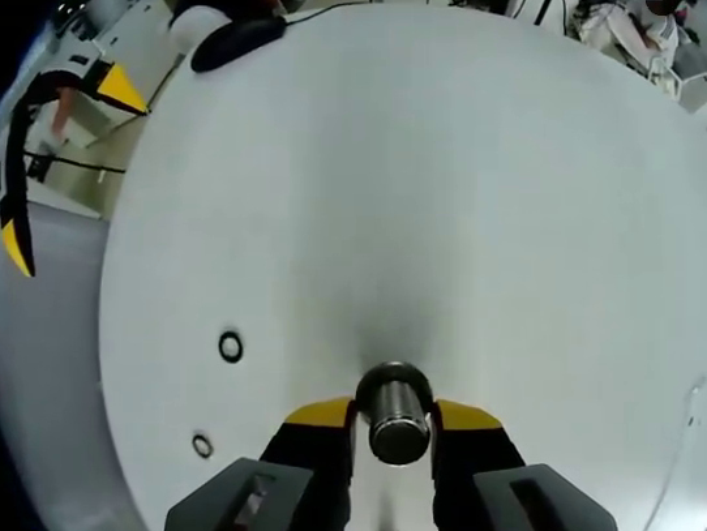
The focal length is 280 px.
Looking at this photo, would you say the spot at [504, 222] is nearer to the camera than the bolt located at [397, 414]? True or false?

False.

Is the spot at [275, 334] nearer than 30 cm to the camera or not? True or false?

True.

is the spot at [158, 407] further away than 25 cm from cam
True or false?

False.

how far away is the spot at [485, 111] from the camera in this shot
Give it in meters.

Relative to the camera, the spot at [485, 111] sits at a depth of 0.163 m.

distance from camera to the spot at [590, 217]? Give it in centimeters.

Measured from the camera, the spot at [590, 217] is 13.7 cm away.

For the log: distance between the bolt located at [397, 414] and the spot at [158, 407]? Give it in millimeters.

The distance from the bolt located at [397, 414] to the spot at [158, 407] is 183 mm.

